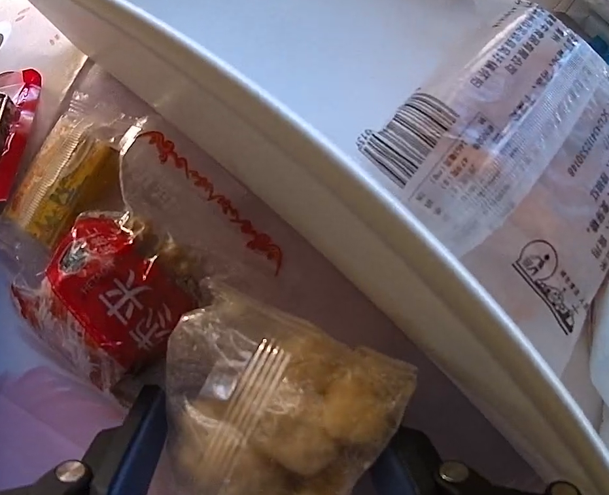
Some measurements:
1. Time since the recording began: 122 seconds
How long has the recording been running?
122 seconds
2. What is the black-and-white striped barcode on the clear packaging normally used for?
Scanning to identify the product
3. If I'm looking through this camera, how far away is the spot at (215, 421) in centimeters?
8.6 cm
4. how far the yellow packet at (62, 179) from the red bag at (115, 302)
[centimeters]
5.1 cm
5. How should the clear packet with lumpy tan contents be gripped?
Grip it gently so the contents aren't crushed and the wrapper doesn't tear.
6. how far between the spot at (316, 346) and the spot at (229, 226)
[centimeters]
5.1 cm
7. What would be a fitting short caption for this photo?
Wrapped snacks beside a white rim
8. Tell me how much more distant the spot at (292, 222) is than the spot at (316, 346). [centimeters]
2.5 cm
